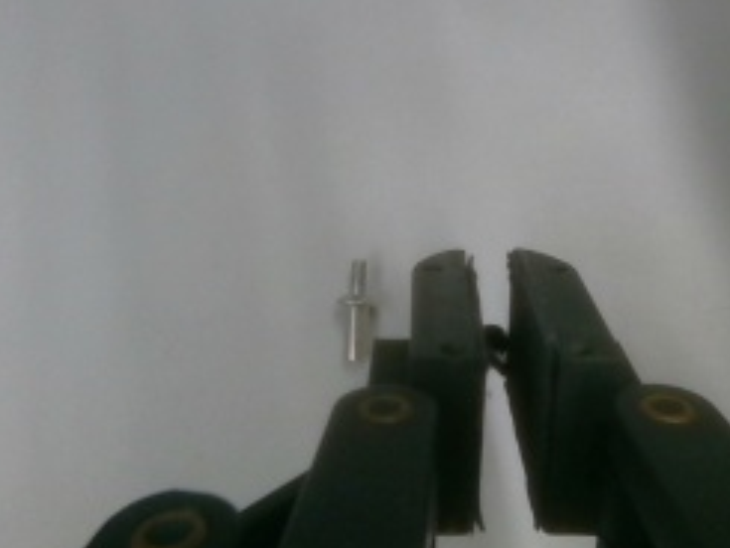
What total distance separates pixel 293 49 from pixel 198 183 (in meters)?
0.04

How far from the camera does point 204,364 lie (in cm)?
14.3

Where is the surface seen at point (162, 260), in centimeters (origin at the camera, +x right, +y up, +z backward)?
(-4.5, 0.3, -15.0)

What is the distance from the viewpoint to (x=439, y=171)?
145mm

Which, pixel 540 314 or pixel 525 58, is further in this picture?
pixel 525 58

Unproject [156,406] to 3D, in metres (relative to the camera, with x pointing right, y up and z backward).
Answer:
(-0.044, -0.028, -0.143)

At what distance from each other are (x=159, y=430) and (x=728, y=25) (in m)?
0.16

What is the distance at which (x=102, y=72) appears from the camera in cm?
16.2

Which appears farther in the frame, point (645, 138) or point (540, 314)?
point (645, 138)

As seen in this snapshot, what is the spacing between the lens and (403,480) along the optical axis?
0.06 meters

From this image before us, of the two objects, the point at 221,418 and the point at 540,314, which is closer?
the point at 540,314

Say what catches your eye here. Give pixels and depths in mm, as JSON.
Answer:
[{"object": "small silver rivet", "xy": [353, 311], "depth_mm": 141}]

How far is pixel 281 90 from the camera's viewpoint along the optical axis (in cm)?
15.5

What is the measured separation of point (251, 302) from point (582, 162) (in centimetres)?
8.0

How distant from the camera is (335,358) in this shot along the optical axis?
14.0cm

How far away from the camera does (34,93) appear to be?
0.16m

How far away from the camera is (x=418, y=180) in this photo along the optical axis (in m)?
0.15

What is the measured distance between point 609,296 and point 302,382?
0.07 meters
